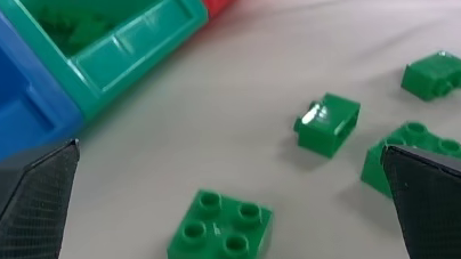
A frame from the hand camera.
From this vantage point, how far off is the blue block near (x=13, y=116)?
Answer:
18.4cm
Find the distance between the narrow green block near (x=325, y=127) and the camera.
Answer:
21.9cm
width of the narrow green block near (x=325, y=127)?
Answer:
2.6cm
